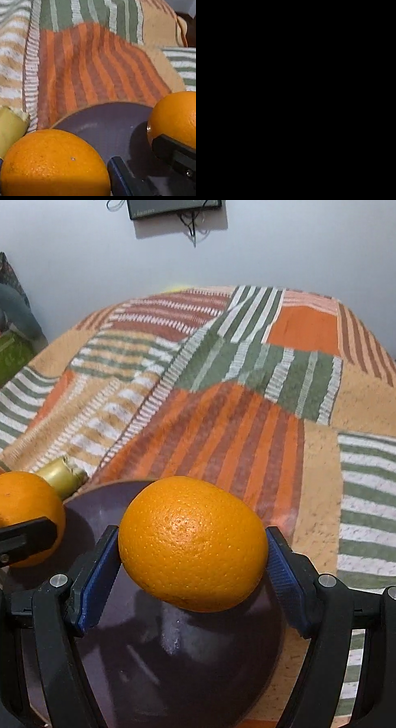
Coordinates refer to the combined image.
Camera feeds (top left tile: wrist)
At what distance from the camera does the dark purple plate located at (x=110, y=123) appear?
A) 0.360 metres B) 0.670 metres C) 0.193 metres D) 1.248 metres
C
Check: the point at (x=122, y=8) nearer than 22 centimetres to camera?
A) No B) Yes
A
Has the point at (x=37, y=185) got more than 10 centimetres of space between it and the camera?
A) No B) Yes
A
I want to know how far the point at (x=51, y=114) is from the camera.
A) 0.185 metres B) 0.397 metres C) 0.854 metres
A
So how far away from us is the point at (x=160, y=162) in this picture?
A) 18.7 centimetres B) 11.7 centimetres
A
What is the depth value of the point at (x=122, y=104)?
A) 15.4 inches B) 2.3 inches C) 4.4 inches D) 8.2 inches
D
